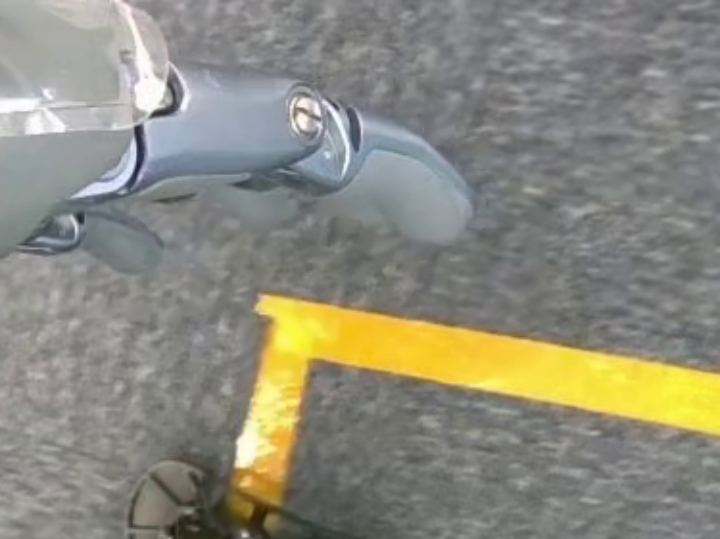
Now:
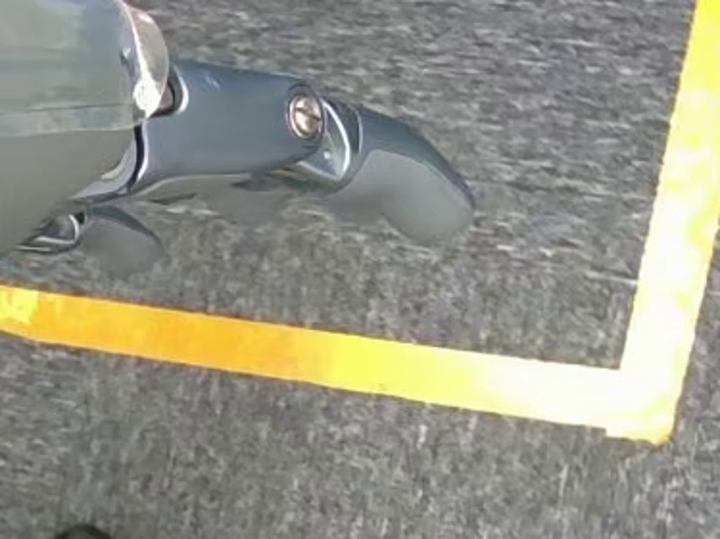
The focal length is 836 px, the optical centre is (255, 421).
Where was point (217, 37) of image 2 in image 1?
out of view
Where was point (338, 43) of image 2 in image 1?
out of view
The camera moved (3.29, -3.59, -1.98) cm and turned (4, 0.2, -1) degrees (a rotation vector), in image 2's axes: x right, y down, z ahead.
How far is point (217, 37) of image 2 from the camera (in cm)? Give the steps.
Same point in image 1: out of view, so can't triangulate
Depth ≈ 58.1 cm
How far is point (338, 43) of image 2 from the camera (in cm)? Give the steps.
Same point in image 1: out of view, so can't triangulate
Depth ≈ 56.3 cm
